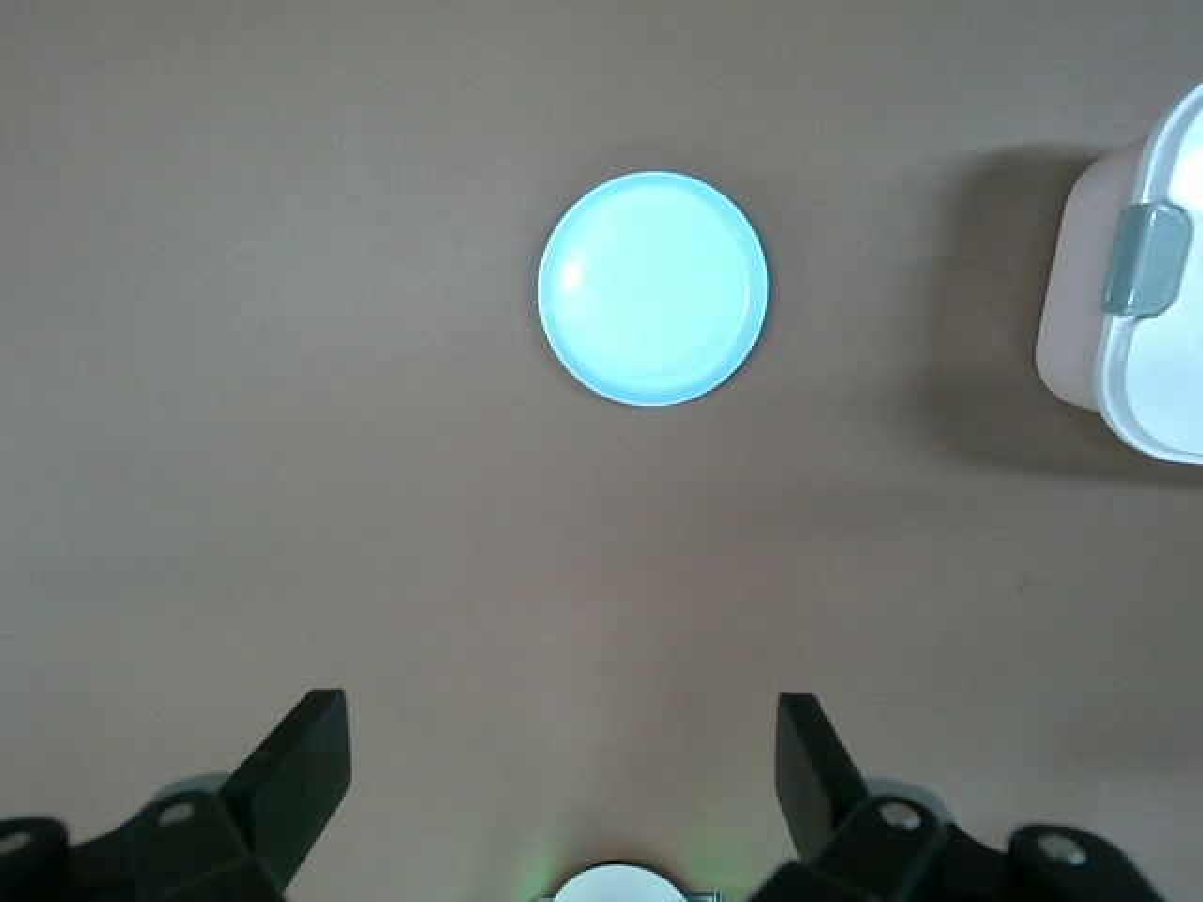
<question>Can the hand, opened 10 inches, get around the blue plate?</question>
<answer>yes</answer>
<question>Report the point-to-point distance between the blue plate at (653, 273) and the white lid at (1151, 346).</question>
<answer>13.6 inches</answer>
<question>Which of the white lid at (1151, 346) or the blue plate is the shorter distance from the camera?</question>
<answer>the white lid</answer>
